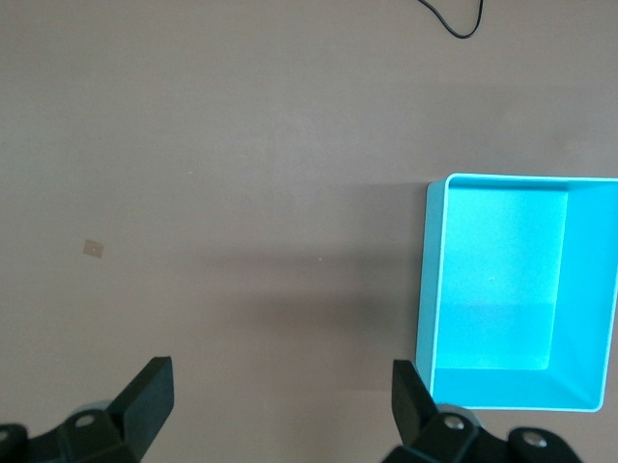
What is the distance between the camera and the empty bin located at (429, 289)? Roughly is fine. Don't use digits.
fifty-three centimetres
When you look at this picture and think about how far things are from the camera, which would you say is nearer, pixel (445, 124) or pixel (406, 420)?
pixel (406, 420)
Measure pixel (367, 407) to the empty bin located at (429, 289), straight line. Roughly is fine. Don't use digits.
twenty-three centimetres
Determine whether pixel (294, 165) is located at a distance greater than 110 centimetres from the camera.
no
Depth reading at pixel (367, 407)? Roughly is fine. Don't use digits.
sixty-one centimetres
Camera-to-pixel (265, 268) range? Roughly is fine. Don't use digits.
fifty-eight centimetres
Does the gap between the lens and pixel (497, 330) exceed 37 centimetres?
yes
Tell me the distance between the camera and pixel (12, 253). Roughly is fine. Don't use digits.
fifty-eight centimetres
